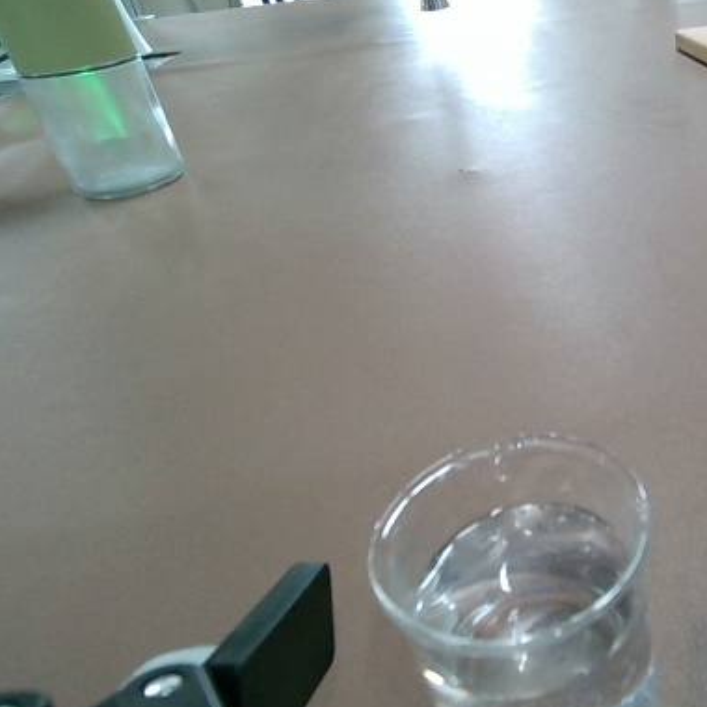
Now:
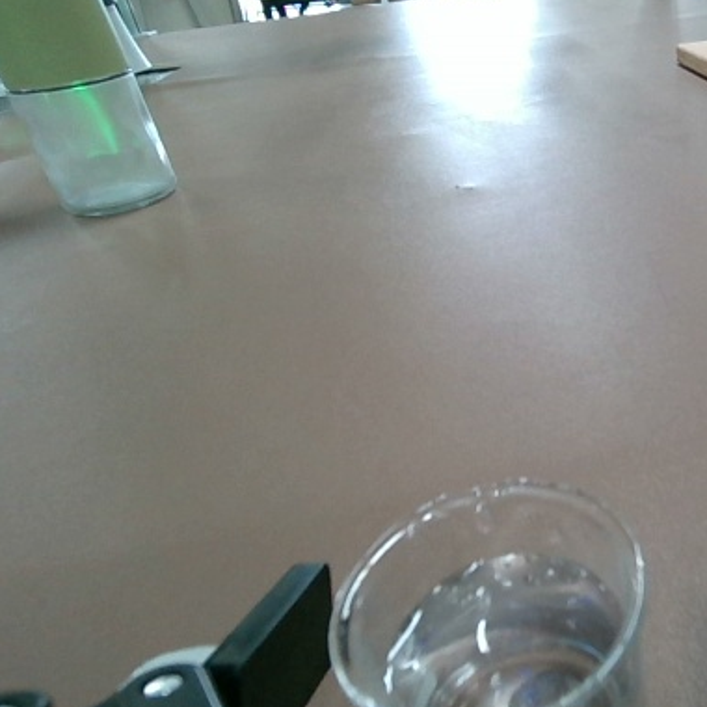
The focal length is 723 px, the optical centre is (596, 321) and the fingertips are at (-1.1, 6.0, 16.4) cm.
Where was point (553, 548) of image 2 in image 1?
[565, 495]
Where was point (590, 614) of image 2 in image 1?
[600, 561]
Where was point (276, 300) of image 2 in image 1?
[287, 279]
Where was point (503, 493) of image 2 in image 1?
[518, 446]
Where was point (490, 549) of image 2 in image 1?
[508, 498]
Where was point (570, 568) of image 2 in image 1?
[580, 515]
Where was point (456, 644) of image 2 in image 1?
[480, 584]
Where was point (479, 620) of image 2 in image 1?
[500, 565]
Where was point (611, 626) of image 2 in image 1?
[618, 567]
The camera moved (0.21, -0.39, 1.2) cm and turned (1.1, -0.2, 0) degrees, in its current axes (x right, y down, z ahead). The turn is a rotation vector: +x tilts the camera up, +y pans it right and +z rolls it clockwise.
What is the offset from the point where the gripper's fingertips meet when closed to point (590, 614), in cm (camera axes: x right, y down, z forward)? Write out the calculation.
In image 1: (600, 561)
Lens distortion: small
Without the rotation = (600, 561) rotated by (-1.1, 0.2, 0) degrees = (603, 577)
Parallax in y = 577 - 614 = -37 px
Pixels from centre = 577 - 321 = 256 px
Depth = (focal length * move down - pixels from centre * move ahead) / parallax = (723 * (-0.39) - 256 * 1.2) / (-37) = (-281.97 - 307.2) / (-37) = -589.17 / (-37) = 15.9 cm
Right of the camera = (x - centre x) * depth / focal length = (590 - 596) * 15.9 / 723 = -0.1 cm
Down from the camera = (y - centre y) * depth / focal length = (614 - 321) * 15.9 / 723 = 6.4 cm
From the fingertips = (right, down, depth) - fingertips = (-0.1, 6.4, 15.9) - (-1.1, 6.0, 16.4) = (1.0, 0.4, -0.5) cm
Would closing now pinch that exact spot? yes
